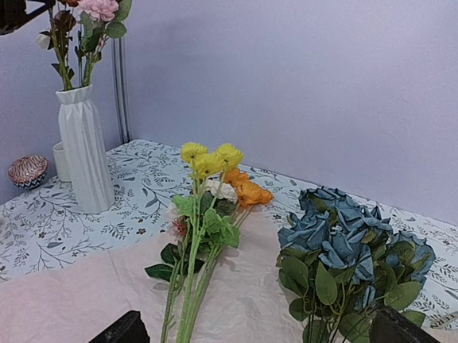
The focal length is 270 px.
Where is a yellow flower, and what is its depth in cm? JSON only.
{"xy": [192, 151], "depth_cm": 47.1}
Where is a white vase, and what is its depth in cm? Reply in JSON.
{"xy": [78, 115], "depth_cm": 37.2}
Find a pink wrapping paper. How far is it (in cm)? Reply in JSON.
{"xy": [246, 337], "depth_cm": 27.5}
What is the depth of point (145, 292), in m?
0.316
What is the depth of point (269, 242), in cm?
42.7
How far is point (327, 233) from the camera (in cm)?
31.9
